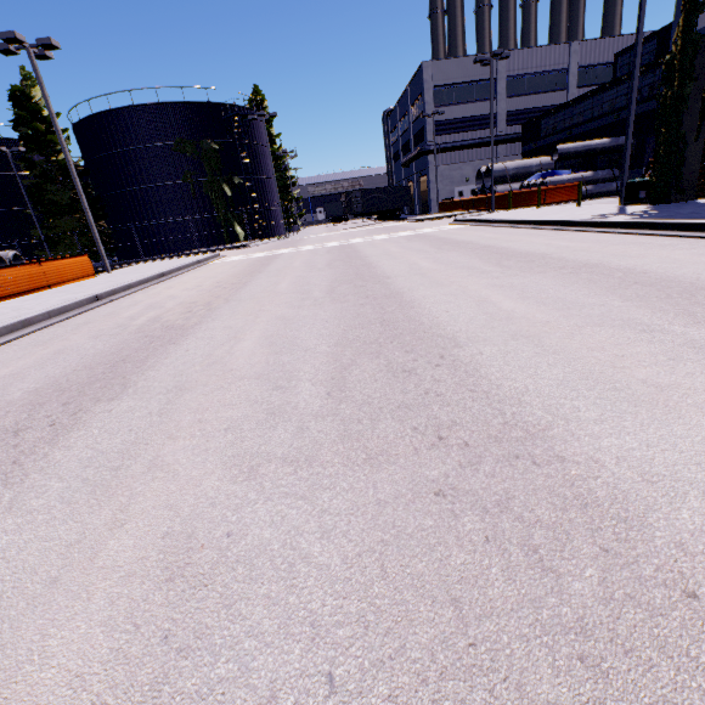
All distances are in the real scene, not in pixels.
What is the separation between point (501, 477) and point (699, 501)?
892mm

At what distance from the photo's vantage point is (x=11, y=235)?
38.6m

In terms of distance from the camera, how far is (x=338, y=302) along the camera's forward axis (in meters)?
7.29

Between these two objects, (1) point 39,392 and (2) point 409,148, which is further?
(2) point 409,148

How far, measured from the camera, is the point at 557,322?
177 inches

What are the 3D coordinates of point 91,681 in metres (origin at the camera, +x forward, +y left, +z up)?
(1.44, 0.98, -1.24)

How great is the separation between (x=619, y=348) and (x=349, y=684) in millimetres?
3596

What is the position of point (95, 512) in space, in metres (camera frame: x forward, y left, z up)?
(2.39, 1.58, -0.99)

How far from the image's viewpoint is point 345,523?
2.01m

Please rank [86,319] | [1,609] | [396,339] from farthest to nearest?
[86,319] → [396,339] → [1,609]

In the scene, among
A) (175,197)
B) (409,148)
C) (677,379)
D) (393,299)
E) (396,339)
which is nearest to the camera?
(677,379)

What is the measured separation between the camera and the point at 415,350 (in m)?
4.29

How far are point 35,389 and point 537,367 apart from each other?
5747 mm

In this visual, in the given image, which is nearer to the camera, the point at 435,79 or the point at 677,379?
the point at 677,379

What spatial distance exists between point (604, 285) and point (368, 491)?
5458 millimetres

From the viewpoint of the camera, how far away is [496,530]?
182cm

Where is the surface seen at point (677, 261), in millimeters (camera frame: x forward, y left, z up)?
(6570, -5526, 1525)

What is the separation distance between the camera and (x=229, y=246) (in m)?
34.3

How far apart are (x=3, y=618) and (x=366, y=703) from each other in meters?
1.72

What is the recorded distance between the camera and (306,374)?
4053 millimetres

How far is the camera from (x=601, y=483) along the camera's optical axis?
6.61 feet

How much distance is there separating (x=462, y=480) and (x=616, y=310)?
3723 mm
